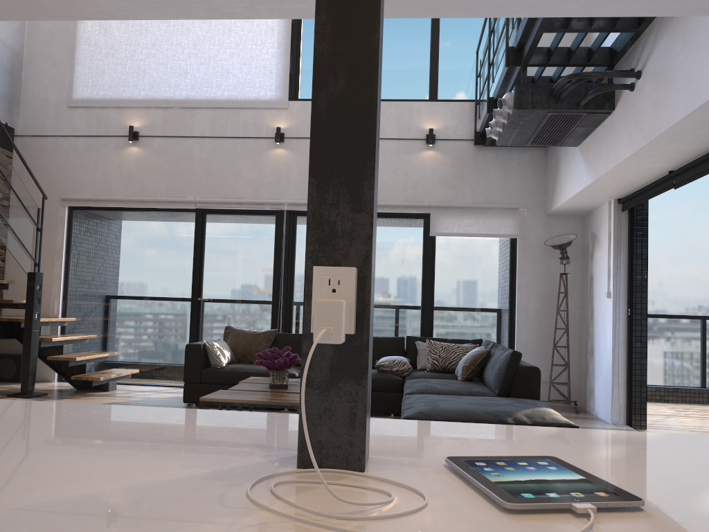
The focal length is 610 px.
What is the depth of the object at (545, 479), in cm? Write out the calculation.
Edge pixels: (446, 458), (643, 504)
True span ≈ 28.1 cm
Span in pixels = √((643 - 446)² + (504 - 458)²) = 202 px
Depth = focal length × true span / span in pixels = 610 × 28.1 / 202 = 84.9 cm
